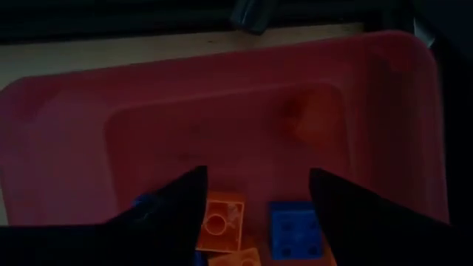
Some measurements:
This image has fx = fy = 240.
In the frame, are the gripper jaws left or right of the small blue studded brick at (296, 232)? Return JSON.
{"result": "left"}
Give the sideways direction in the photo in which the orange brick at (220, 229) must be moved to align with the gripper. Return JSON.
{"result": "right"}
Toward the red tray at (107, 129) in the image: is the small blue studded brick at (296, 232) moved up or down? Return JSON.
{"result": "up"}
